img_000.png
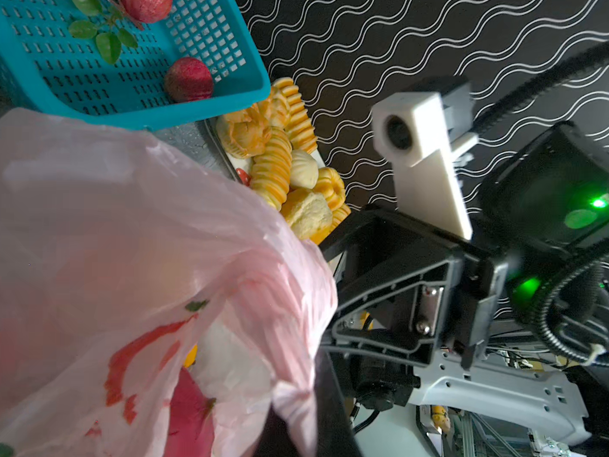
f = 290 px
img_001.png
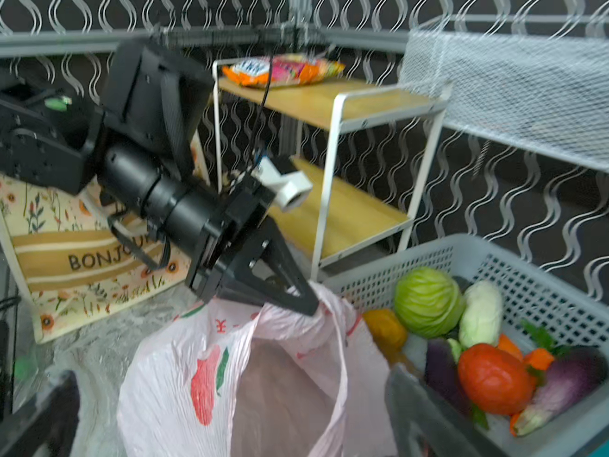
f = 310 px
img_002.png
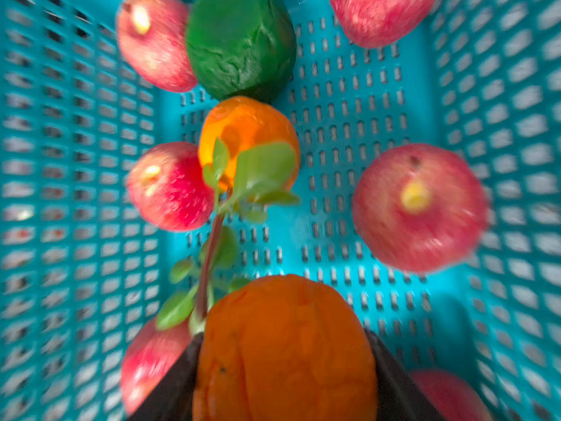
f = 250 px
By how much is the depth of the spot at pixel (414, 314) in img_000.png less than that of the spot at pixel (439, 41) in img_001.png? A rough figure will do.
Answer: 29 centimetres
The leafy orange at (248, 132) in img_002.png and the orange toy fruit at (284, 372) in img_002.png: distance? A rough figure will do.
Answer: ~10 centimetres
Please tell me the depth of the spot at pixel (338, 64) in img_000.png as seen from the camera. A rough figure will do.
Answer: ~52 centimetres
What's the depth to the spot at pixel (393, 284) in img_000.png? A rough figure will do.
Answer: ~15 centimetres
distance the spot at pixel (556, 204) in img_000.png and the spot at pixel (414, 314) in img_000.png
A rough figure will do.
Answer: ~9 centimetres
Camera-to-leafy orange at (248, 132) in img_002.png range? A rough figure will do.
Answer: ~12 centimetres
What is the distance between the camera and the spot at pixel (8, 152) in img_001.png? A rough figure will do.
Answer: ~18 centimetres
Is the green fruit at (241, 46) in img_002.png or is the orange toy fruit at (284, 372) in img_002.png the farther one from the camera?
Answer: the green fruit
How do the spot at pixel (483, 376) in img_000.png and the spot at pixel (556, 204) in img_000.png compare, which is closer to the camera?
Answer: the spot at pixel (556, 204) in img_000.png
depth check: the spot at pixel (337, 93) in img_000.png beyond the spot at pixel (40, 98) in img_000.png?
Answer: yes
